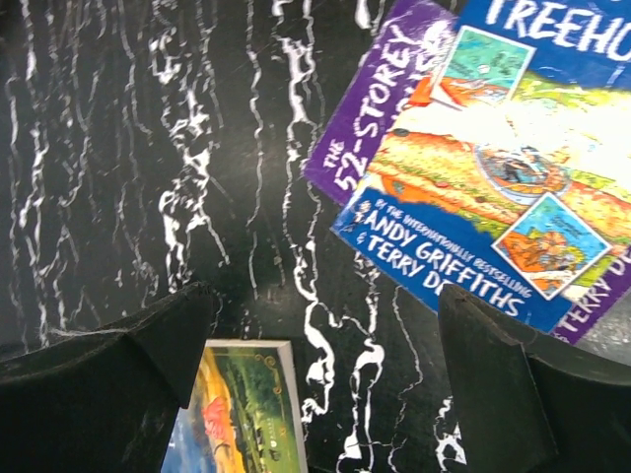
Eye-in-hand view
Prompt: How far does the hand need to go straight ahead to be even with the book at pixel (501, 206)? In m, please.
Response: 0.068 meters along the approach axis.

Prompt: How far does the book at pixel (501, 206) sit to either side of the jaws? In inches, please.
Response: Something like 3.5 inches right.

